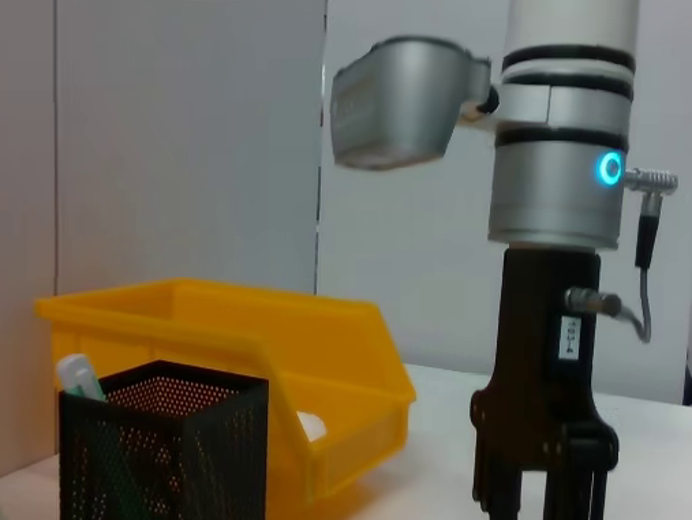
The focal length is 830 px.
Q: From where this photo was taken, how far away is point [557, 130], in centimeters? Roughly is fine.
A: 32 cm.
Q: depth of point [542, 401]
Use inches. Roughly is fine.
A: 13 in.
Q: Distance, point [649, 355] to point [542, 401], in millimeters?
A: 566 mm.
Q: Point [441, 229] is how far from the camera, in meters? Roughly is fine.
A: 0.90 m.
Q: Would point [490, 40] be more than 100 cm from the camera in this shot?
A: No.
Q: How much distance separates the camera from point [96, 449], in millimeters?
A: 378 mm.
